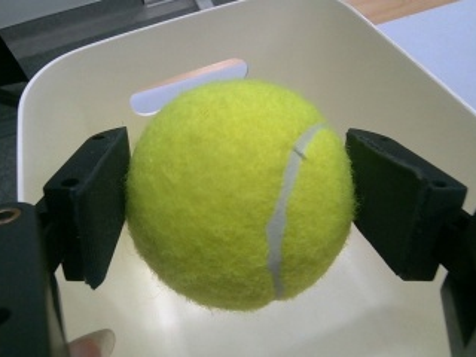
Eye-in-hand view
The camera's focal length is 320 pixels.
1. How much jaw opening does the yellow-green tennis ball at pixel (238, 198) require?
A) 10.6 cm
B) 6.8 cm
B
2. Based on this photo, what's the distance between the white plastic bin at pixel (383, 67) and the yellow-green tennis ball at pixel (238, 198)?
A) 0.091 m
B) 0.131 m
B
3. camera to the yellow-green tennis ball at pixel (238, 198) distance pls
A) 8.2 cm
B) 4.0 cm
A
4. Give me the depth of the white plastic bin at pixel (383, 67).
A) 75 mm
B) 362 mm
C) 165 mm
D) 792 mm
C
